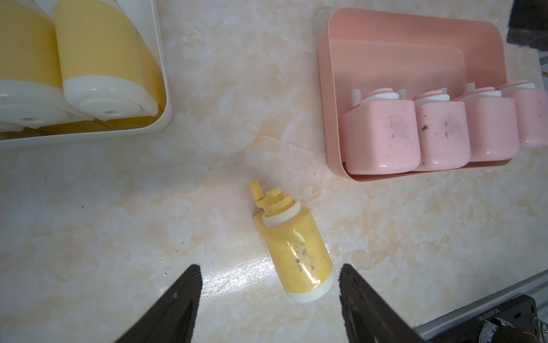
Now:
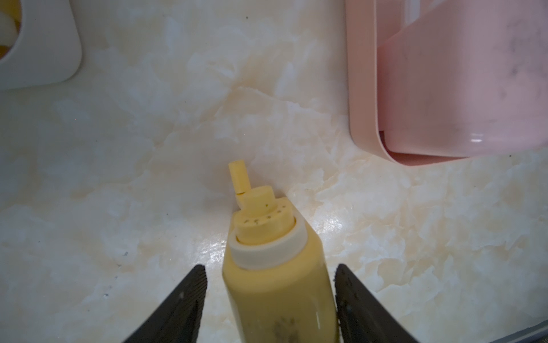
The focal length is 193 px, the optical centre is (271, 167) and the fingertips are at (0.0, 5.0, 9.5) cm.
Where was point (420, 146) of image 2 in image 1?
[362, 169]
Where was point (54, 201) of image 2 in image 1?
[141, 205]
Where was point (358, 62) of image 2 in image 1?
[329, 124]
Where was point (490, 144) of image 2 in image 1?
[389, 167]
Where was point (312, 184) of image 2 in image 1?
[305, 196]
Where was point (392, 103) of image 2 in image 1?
[348, 147]
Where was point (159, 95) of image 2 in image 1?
[213, 139]
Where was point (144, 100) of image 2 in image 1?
[204, 142]
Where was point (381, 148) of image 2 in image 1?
[344, 172]
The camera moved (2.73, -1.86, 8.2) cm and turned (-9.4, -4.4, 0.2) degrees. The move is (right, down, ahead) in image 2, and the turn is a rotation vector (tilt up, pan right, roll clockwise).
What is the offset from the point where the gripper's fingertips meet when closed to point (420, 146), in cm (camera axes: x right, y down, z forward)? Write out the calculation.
Same point in image 1: (362, 169)
Lens distortion: small
Without the rotation = (362, 169) rotated by (9.4, 4.4, -0.2) degrees = (382, 136)
Disparity in x = 382 - 420 = -38 px
Pixels from centre = 382 - 271 = 111 px
Depth = (focal length · move right - pixels from centre · move ahead) / disparity = (193 · 2.73 - 111 · 8.2) / (-38) = (526.89 - 910.2) / (-38) = -383.31 / (-38) = 10.1 cm
Right of the camera = (x - centre x) · depth / focal length = (420 - 271) · 10.1 / 193 = 7.8 cm
Down from the camera = (y - centre y) · depth / focal length = (146 - 167) · 10.1 / 193 = -1.1 cm
Offset = (right, down, depth) - fingertips = (7.8, -1.1, 10.1) - (0.0, 5.0, 9.5) = (7.8, -6.1, 0.6) cm
Would closing now pinch that exact spot? no
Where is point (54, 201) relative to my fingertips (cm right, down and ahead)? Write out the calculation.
Same point in image 1: (141, 205)
Lens distortion: small
Without the rotation = (141, 205) rotated by (9.4, 4.4, -0.2) degrees = (164, 172)
Disparity in x = 164 - 54 = 110 px
Pixels from centre = 164 - 271 = -107 px
Depth = (focal length · move right - pixels from centre · move ahead) / disparity = (193 · 2.73 - (-107) · 8.2) / 110 = (526.89 - (-877.4)) / 110 = 1404.29 / 110 = 12.8 cm
Right of the camera ≈ -14.5 cm
Down from the camera ≈ 2.1 cm
Offset = (right, down, depth) - fingertips = (-14.5, 2.1, 12.8) - (0.0, 5.0, 9.5) = (-14.5, -2.9, 3.3) cm
Would closing now pinch that exact spot? no
